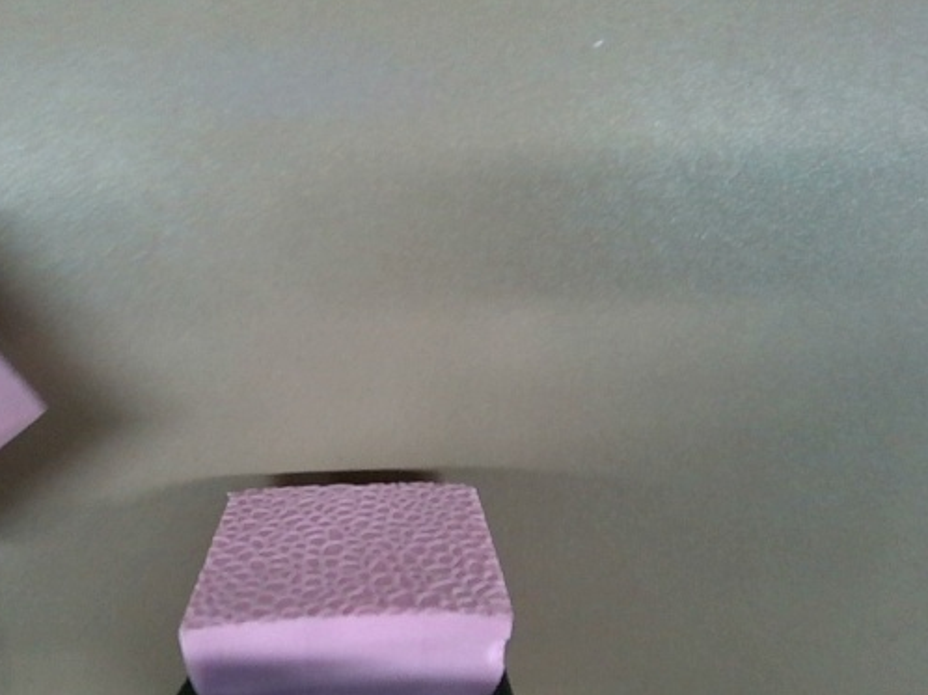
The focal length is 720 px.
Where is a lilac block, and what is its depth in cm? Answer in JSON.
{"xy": [347, 625], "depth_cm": 12.8}
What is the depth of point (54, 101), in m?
0.167
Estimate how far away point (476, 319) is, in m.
0.185
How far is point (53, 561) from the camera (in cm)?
20.3
